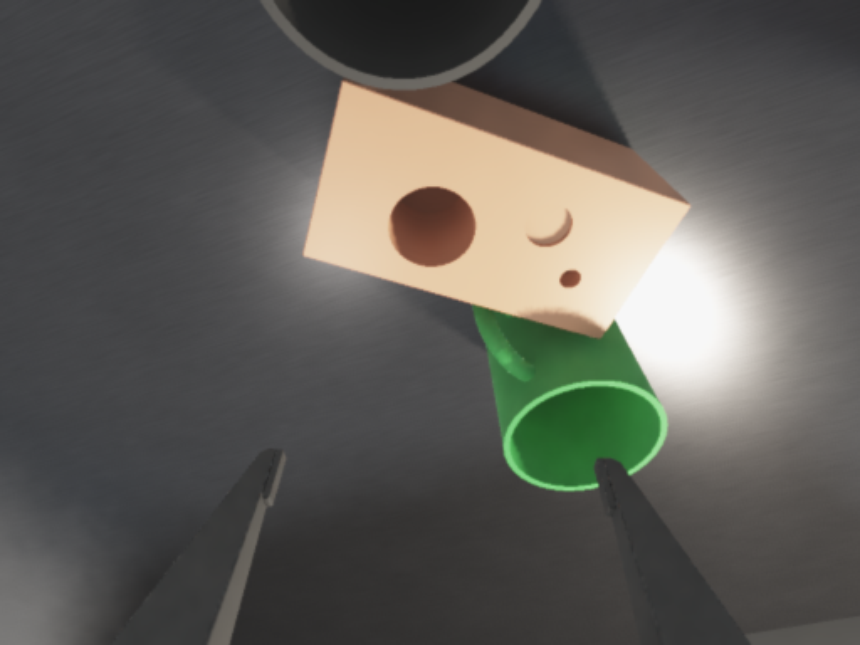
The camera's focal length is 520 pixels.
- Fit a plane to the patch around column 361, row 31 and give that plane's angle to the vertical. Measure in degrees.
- Roughly 7°.
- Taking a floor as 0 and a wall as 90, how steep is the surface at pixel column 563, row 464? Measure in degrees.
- Roughly 90°.
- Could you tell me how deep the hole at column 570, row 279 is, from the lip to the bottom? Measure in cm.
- Roughly 1.4 centimeters.
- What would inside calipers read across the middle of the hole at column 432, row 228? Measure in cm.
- Roughly 3.8 centimeters.
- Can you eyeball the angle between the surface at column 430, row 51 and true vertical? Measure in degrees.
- Roughly 7°.
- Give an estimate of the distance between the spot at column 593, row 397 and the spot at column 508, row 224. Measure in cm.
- Roughly 16.1 centimeters.
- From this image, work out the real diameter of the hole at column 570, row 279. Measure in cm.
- Roughly 1.0 centimeters.
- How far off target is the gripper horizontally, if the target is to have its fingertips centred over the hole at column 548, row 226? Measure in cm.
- Roughly 5.3 centimeters.
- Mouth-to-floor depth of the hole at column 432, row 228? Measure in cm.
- Roughly 6.0 centimeters.
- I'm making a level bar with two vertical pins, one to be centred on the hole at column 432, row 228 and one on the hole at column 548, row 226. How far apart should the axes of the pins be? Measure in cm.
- Roughly 5.1 centimeters.
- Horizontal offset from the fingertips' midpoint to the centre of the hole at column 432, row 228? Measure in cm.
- Roughly 1.2 centimeters.
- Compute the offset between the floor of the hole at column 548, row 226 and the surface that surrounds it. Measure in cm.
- Roughly 0.3 centimeters.
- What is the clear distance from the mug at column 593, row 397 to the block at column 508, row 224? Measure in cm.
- Roughly 0.4 centimeters.
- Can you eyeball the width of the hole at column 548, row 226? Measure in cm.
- Roughly 2.1 centimeters.
